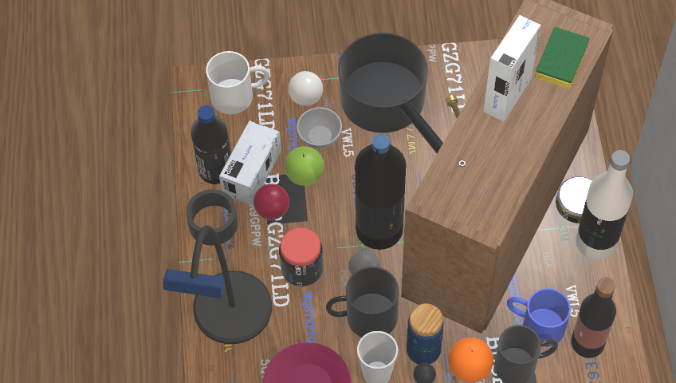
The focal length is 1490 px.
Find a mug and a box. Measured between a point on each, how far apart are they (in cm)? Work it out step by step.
Mug: at (544, 313), depth ≈ 267.4 cm
Box: at (250, 162), depth ≈ 276.1 cm
Difference across the image ≈ 59.7 cm
Depth difference = 276.1 − 267.4 = 8.7 cm
Distance = √(difference across the image² + depth difference²) = √(59.7² + 8.7²) = 60.3 cm
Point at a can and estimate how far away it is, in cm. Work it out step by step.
Position in the image: (572, 198)
Opposite edges: (565, 218), (577, 176)
Apparent span = √((577 − 565)² + (218 − 176)²) = 44 px
Real span ≈ 8.4 cm
Distance from the camera = focal length × real span ÷ apparent span = 1490 × 8.4 ÷ 44 = 284.5 cm
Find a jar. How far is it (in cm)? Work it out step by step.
Position in the image: (425, 333)
Opposite edges: (408, 332), (442, 334)
Apparent span = √((442 − 408)² + (334 − 332)²) = 34 px
Real span ≈ 5.8 cm
Distance from the camera = focal length × real span ÷ apparent span = 1490 × 5.8 ÷ 34 = 254.2 cm
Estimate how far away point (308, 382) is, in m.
2.616
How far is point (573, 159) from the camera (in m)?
2.834
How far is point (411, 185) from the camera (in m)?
2.812
